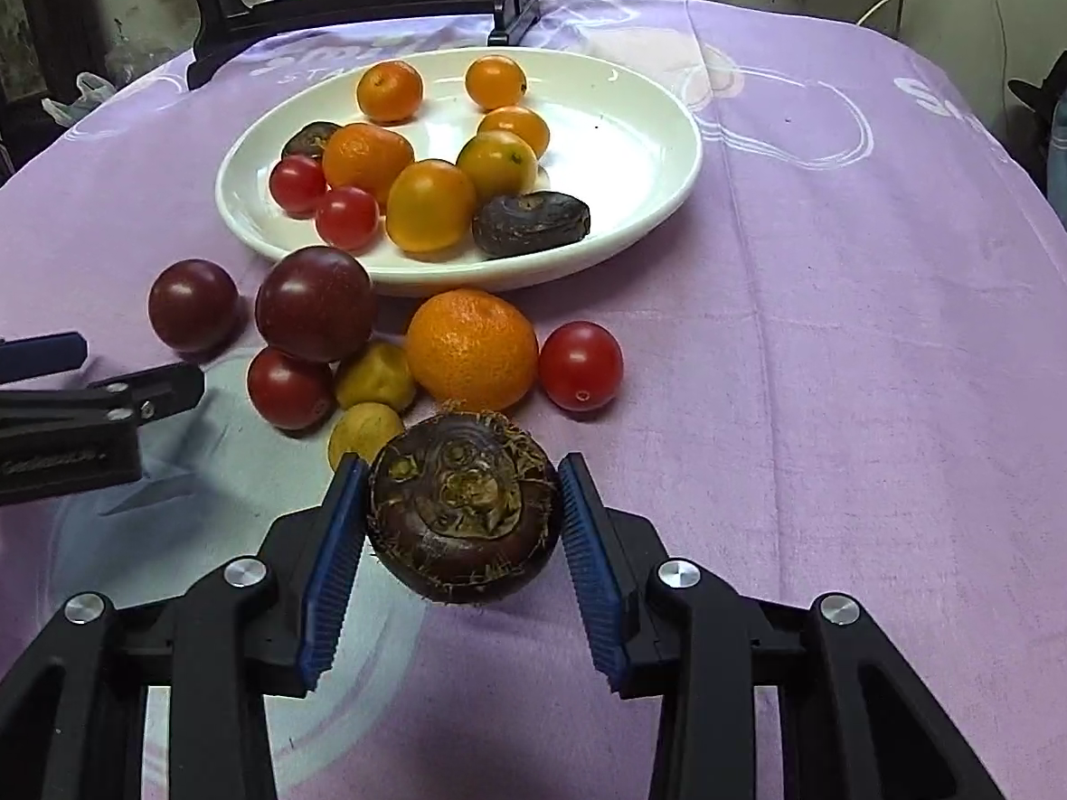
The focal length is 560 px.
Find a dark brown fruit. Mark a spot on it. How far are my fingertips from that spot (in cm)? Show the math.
Where the fingertips would meet: at (469, 480), depth ≈ 12.9 cm
Dark brown fruit: at (463, 512), depth ≈ 10.1 cm
Ahead = object depth − fingertip depth = 10.1 − 12.9 = -2.8 cm
Right of the fingertips ≈ -0.1 cm
Down from the fingertips ≈ -0.2 cm
Straight-line distance = √(ahead² + right² + down²) = √((-2.8)² + (-0.1)² + (-0.2)²) = 2.8 cm
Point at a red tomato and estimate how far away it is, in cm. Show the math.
Pixel: (579, 366)
Edges: (581, 321), (581, 412)
Span in pixels = 412 − 321 = 91 px
Actual span ≈ 3.0 cm
Depth = focal length × actual span / span in pixels = 560 × 3.0 / 91 = 18.5 cm
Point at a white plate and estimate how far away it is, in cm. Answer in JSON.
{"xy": [624, 150], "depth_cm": 29.3}
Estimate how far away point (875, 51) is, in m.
0.38
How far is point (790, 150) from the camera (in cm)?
27.9
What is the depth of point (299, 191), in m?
0.26
